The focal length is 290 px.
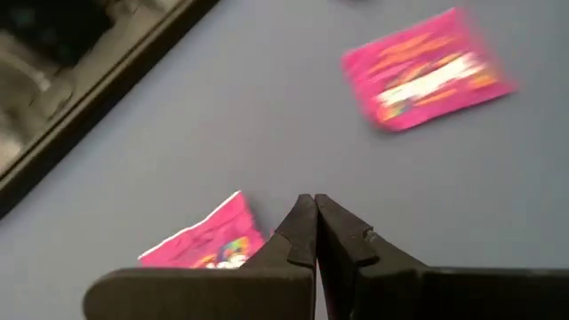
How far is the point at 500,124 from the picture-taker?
162mm

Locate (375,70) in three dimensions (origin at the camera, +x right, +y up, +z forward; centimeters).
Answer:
(6.1, 6.4, 19.8)

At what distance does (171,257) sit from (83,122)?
0.509 ft

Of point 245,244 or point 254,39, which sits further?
point 254,39

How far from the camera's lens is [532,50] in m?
0.176

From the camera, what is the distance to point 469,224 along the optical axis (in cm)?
14.4

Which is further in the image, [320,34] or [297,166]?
[320,34]

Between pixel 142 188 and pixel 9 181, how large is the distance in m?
0.117

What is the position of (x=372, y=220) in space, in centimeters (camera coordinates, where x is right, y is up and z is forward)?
(4.7, -3.2, 15.6)

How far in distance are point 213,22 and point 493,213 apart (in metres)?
0.269

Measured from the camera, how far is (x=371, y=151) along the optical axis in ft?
0.572

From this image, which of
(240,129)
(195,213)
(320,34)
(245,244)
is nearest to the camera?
(245,244)

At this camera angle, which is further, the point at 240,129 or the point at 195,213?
the point at 240,129

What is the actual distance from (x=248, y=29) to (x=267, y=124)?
10.7 cm

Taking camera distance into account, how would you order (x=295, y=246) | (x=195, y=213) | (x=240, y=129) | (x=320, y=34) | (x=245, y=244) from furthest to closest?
1. (x=320, y=34)
2. (x=240, y=129)
3. (x=195, y=213)
4. (x=245, y=244)
5. (x=295, y=246)

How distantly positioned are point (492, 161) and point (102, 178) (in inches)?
10.31

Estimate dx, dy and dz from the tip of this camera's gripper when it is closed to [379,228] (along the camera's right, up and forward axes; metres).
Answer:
(0.039, -0.016, 0.045)

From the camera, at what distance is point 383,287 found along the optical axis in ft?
0.154

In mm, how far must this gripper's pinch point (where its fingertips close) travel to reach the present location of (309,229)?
35

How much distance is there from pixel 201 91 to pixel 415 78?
0.161 meters

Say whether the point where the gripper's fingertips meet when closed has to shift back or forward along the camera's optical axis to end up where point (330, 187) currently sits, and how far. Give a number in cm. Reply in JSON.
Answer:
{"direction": "forward", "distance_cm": 6.2}

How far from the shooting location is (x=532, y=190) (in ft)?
0.469

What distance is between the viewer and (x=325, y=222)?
0.268 ft

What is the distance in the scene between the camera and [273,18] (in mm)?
253

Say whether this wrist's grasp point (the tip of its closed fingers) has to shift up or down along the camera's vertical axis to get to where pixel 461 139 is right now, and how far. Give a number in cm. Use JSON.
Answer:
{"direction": "up", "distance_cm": 3.3}

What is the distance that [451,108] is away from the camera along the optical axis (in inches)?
6.74

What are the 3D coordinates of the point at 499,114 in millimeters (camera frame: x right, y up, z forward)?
(122, 28, 164)
